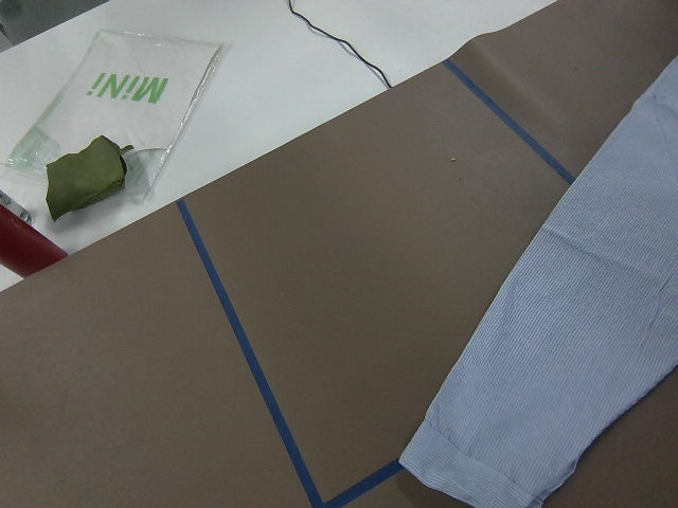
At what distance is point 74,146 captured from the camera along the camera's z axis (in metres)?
0.85

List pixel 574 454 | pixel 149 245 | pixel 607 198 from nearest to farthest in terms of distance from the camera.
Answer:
pixel 574 454 < pixel 607 198 < pixel 149 245

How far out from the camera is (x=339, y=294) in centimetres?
52.7

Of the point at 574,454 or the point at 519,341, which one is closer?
the point at 574,454

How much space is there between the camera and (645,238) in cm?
50.4

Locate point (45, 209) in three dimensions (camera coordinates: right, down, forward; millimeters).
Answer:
(-474, -77, 792)

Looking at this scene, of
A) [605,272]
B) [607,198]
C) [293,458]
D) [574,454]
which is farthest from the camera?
[607,198]

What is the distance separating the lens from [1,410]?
1.711 ft

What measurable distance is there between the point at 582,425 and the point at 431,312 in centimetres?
16.6

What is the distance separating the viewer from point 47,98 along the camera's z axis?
3.030ft

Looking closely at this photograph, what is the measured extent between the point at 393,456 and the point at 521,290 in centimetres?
20.6

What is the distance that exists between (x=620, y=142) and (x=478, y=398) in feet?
1.13

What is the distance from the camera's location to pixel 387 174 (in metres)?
0.59

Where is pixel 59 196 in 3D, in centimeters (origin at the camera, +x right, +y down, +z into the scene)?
(-43.7, -9.5, 76.8)

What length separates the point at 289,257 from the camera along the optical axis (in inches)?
22.01

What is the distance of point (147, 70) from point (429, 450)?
83.0 centimetres

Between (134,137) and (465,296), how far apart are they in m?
0.63

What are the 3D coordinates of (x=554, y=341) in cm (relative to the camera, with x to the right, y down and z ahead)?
(20.4, 8.0, 46.8)

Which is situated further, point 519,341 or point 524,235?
point 524,235

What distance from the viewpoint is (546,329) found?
475mm

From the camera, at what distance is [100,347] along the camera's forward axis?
21.29 inches

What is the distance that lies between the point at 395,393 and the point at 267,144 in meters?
0.47

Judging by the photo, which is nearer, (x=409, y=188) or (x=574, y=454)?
(x=574, y=454)
